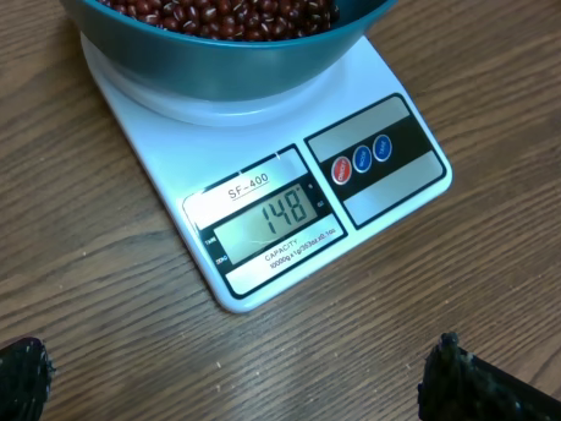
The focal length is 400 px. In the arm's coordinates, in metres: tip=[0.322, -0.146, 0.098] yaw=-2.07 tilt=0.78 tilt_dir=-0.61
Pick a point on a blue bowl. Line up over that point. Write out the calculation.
Blue bowl: at (191, 66)
Going straight down, the gripper lands at: (217, 356)
Gap right in the image ≈ -0.017 m
Gap up in the image ≈ 0.099 m
Image right, in the arm's axes = (cos(yaw), sin(yaw)) = (cos(-2.07), sin(-2.07)) = (-0.479, -0.878)
Image up, in the arm's axes = (-sin(yaw), cos(yaw)) = (0.878, -0.479)
Move = gap right × image right + gap up × image up = -0.017 × (-0.479, -0.878) + 0.099 × (0.878, -0.479) = (0.095, -0.032) m
Goal = tip + move = (0.322, -0.146) + (0.095, -0.032) = (0.417, -0.178) m
Distance to move = √(0.095² + (-0.032)²) = 0.100 m
Lined up before the move (within 0.02 m)? 0.100 ≥ 0.02, so no
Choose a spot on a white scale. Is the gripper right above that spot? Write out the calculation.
White scale: at (286, 171)
Going straight down, the gripper lands at: (217, 356)
Gap right in the image ≈ 0.032 m
Gap up in the image ≈ 0.092 m
Image right, in the arm's axes = (cos(yaw), sin(yaw)) = (cos(-2.07), sin(-2.07)) = (-0.479, -0.878)
Image up, in the arm's axes = (-sin(yaw), cos(yaw)) = (0.878, -0.479)
Move = gap right × image right + gap up × image up = 0.032 × (-0.479, -0.878) + 0.092 × (0.878, -0.479) = (0.065, -0.072) m
Goal = tip + move = (0.322, -0.146) + (0.065, -0.072) = (0.387, -0.218) m
Distance to move = √(0.065² + (-0.072)²) = 0.097 m
Lined up (within 0.02 m)? 0.097 ≥ 0.02, so no
